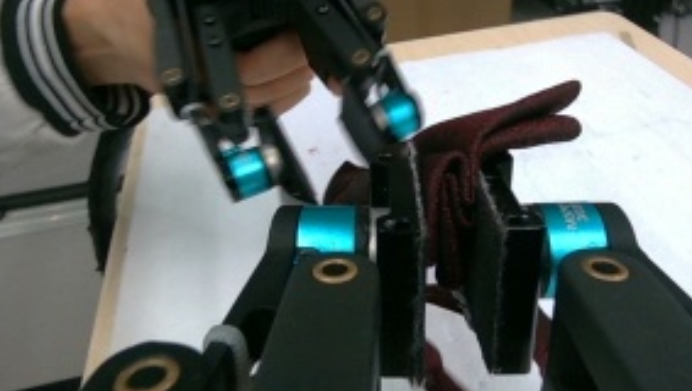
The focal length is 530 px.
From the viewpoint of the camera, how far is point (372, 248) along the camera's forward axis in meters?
0.086

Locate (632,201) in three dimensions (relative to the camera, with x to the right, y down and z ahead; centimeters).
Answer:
(20.7, 0.5, 37.0)

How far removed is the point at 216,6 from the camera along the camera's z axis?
199mm

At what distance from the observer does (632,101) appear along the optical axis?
0.469 metres

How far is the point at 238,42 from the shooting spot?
223 millimetres

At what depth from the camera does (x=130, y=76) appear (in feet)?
1.042

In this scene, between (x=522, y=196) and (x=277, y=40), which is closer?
(x=277, y=40)

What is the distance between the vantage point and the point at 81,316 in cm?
127.6

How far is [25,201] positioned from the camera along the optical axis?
1.550m

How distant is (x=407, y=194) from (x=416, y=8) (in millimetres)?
1997

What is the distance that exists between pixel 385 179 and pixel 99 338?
11.28 inches

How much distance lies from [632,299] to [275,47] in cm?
19.5

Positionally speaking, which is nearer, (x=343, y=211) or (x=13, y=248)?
(x=343, y=211)

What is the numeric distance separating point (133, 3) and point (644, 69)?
18.61 inches

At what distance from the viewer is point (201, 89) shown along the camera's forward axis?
184 mm

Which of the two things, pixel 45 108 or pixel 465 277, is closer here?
pixel 465 277

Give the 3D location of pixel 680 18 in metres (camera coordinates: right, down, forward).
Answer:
(1.450, -0.766, 2.154)

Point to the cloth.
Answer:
[500, 135]
